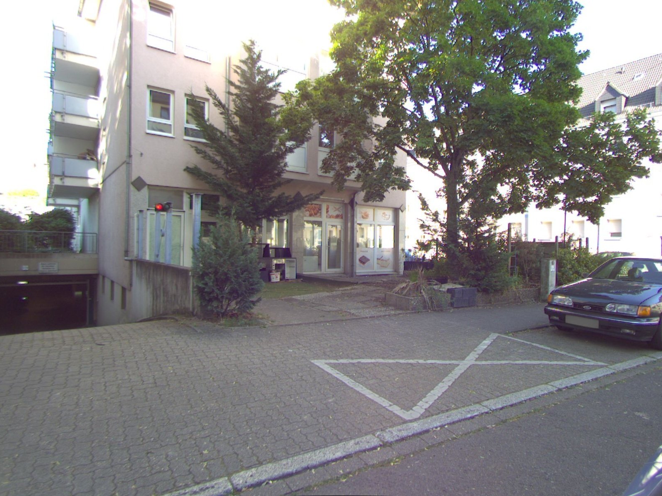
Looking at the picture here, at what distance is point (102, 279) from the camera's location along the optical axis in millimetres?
19198

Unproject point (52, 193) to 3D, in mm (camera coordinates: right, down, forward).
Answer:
(-15055, -2831, 22655)

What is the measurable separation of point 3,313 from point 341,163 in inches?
962

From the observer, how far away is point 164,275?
376 inches

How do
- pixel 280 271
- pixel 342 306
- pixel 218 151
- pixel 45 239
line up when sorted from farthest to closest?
pixel 45 239
pixel 280 271
pixel 218 151
pixel 342 306

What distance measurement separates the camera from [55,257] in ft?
63.0

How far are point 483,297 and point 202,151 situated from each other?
10180mm

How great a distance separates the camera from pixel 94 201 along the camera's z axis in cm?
2159

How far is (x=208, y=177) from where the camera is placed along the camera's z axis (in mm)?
13603

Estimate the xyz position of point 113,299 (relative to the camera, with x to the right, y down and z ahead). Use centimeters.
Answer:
(-825, 190, 1593)

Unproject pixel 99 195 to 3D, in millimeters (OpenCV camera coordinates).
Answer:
(-10910, -2378, 19694)

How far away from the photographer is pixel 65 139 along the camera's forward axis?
69.4 feet

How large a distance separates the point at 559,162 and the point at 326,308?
9.12m

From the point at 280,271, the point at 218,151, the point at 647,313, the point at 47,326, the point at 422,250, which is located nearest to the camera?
the point at 647,313

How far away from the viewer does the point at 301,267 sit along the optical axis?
16.6 metres

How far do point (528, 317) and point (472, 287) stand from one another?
147 centimetres

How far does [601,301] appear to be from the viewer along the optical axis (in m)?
6.33

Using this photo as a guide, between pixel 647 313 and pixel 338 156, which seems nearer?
pixel 647 313

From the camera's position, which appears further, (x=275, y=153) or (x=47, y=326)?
(x=47, y=326)

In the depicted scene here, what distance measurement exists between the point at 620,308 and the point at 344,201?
12.5 meters

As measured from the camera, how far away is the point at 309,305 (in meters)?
9.14

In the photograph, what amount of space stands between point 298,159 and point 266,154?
11.4 ft

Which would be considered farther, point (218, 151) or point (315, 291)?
point (218, 151)
